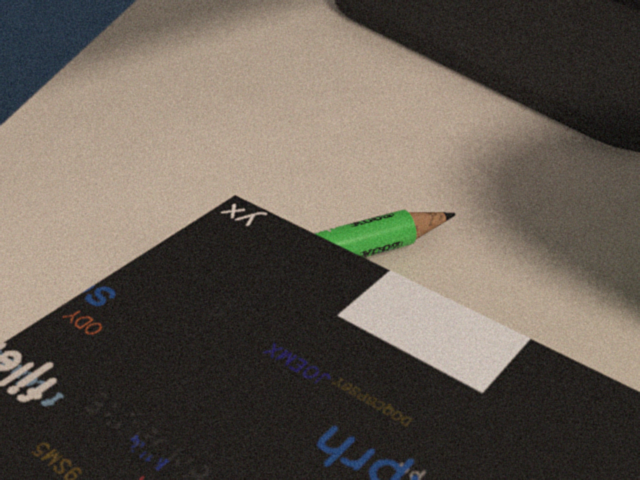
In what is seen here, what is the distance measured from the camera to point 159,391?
158 millimetres

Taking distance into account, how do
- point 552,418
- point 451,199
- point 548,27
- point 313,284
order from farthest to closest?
point 548,27
point 451,199
point 313,284
point 552,418

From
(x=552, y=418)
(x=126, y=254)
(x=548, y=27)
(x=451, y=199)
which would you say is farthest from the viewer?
(x=548, y=27)

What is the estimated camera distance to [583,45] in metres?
0.331

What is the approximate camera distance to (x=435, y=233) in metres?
0.254

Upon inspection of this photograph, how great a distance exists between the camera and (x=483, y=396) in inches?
6.23

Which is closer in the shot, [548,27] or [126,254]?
[126,254]

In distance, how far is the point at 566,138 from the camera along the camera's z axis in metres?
0.297

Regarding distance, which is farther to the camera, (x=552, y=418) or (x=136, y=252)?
(x=136, y=252)

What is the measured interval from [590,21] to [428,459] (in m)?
0.250

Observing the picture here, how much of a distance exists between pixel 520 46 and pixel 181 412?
22.4 centimetres

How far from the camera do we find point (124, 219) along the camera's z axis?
25.7 centimetres

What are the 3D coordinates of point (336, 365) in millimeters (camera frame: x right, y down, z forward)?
(3, 23, 164)

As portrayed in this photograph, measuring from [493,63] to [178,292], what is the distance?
0.180 meters

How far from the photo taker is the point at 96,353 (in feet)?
0.541

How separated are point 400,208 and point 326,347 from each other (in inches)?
4.04

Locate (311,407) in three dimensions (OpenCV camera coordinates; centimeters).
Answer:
(-0.1, 2.9, 15.5)

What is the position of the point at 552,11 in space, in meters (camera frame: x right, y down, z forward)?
(0.091, -0.090, 0.356)

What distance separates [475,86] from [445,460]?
203mm

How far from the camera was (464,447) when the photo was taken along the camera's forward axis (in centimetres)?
14.9

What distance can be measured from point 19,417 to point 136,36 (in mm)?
230

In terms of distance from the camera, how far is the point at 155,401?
15.6cm

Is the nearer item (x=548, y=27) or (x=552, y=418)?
(x=552, y=418)
